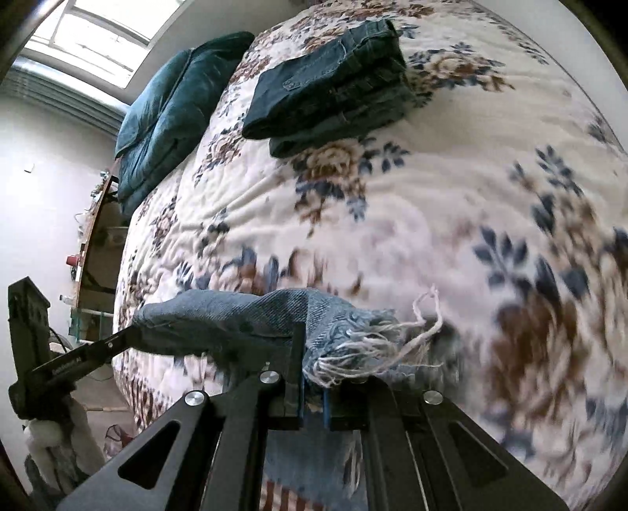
How much distance separates the camera from the teal pillow near <169, 106>? Use cm. Answer in a sentence. Answer: I'd estimate 60.7 cm.
Verify: point <333, 184> has smaller depth from the camera than point <462, 164>. Answer: no
So how far away from us is point <107, 214> in this picture? Use cm. Tell me briefly. Answer: About 144.5 cm from the camera.
I need the actual distance from the teal pillow near <169, 106> to point <107, 214>, not the on-screen one. Use cm. Tell me briefly. Answer: Straight line: 146.4 cm.
Judging from the image, how far is point <233, 279> from point <462, 164>? Use cm. Answer in a sentence. Answer: The distance is about 31.3 cm.
please estimate depth for point <378, 204>
Use cm. Tell me briefly. Answer: About 22.8 cm from the camera.
